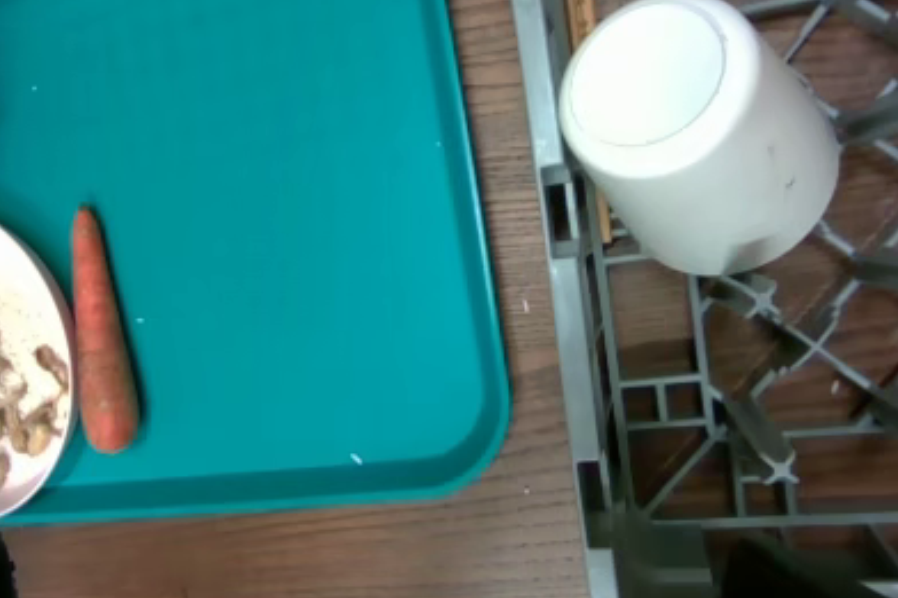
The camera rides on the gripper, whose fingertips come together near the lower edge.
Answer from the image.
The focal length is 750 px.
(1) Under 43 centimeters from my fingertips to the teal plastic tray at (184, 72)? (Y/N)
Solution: Y
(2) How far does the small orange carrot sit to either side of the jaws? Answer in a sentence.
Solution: Relative to the jaws, the side-to-side position of the small orange carrot is 13.6 centimeters left.
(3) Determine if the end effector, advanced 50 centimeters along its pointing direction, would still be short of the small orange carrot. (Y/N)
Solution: N
